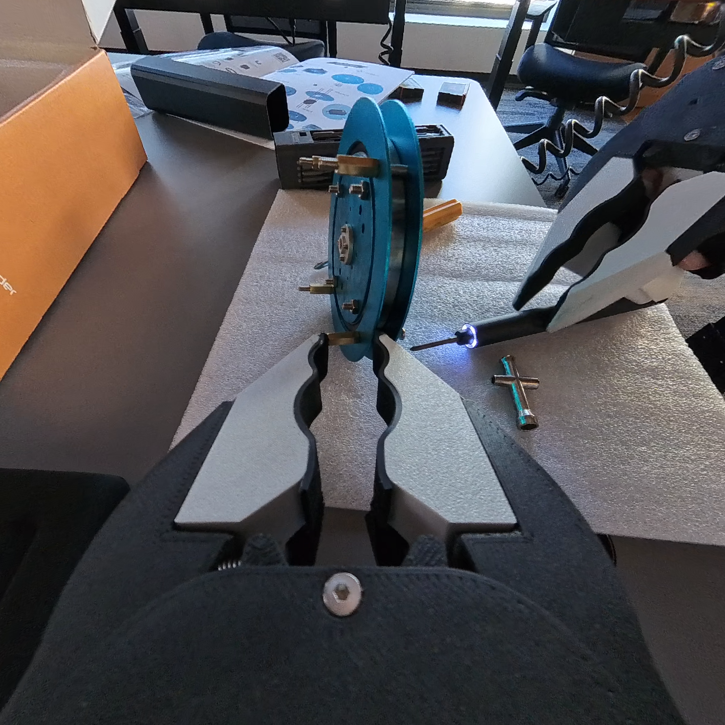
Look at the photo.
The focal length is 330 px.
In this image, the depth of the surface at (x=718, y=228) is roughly 15.9 cm.
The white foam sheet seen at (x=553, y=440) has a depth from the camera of 17.9 cm.
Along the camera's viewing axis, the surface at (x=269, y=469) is 7.4 cm out.
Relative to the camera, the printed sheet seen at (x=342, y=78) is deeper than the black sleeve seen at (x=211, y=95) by 12.1 cm.
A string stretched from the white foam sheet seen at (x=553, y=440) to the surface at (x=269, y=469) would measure 16.4 cm.
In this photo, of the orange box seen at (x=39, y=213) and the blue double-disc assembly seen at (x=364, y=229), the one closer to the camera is the blue double-disc assembly.
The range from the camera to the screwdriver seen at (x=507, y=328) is 20.6 cm.
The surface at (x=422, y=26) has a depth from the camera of 243.8 cm.
